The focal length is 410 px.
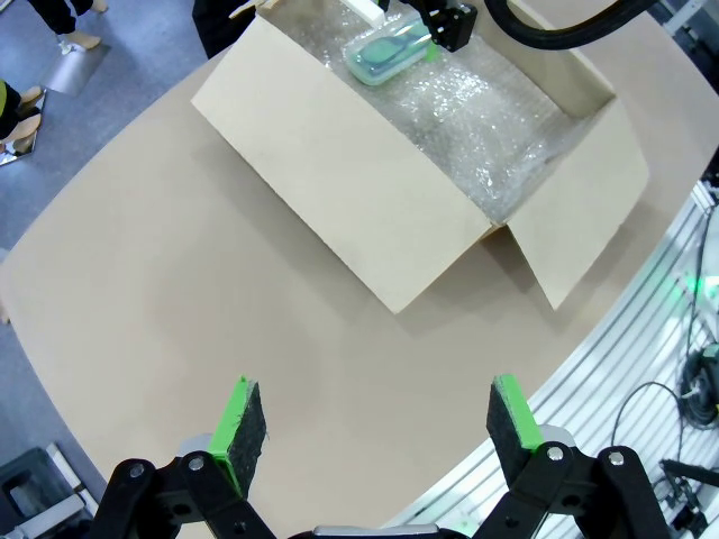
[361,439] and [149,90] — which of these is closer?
[361,439]

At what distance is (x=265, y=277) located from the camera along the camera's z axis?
445mm

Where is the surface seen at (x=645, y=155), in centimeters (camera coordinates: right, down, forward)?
(43.2, -18.2, 48.9)

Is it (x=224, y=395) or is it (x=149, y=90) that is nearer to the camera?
(x=224, y=395)

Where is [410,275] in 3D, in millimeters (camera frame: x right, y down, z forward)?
(50, 0, 389)

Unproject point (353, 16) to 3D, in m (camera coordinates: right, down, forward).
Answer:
(-0.008, -0.354, 0.478)

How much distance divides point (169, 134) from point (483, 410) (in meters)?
0.514

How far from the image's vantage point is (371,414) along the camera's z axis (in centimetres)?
43.1

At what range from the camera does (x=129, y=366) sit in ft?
1.395

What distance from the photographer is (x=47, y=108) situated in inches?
55.30

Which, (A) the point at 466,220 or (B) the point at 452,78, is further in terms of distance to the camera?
(B) the point at 452,78

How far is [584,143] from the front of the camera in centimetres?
36.4

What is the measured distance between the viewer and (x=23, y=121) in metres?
1.348

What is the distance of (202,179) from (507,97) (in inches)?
15.82

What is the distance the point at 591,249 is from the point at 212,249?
42.6cm

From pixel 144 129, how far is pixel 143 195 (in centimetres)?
9.6

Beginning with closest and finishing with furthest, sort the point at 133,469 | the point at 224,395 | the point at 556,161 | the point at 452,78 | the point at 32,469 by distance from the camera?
the point at 133,469 < the point at 556,161 < the point at 224,395 < the point at 452,78 < the point at 32,469

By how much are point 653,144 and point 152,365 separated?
0.767 metres

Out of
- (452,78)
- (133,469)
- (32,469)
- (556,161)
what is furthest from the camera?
(32,469)

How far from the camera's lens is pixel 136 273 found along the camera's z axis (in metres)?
0.439

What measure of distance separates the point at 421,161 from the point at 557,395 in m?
0.446

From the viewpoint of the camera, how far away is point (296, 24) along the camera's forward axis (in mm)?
454

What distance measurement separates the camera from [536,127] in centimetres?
47.4
